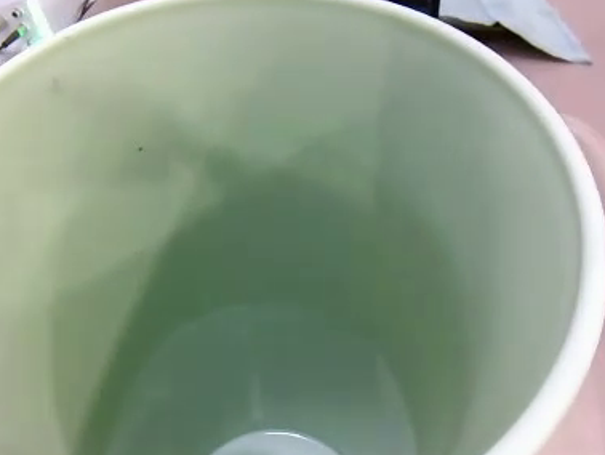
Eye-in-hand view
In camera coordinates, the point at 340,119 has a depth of 5 in.
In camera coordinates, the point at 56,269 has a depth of 5 in.
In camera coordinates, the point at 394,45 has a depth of 4 in.
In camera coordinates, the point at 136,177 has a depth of 5 in.
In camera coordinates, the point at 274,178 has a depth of 6 in.
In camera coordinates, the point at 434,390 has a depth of 5 in.
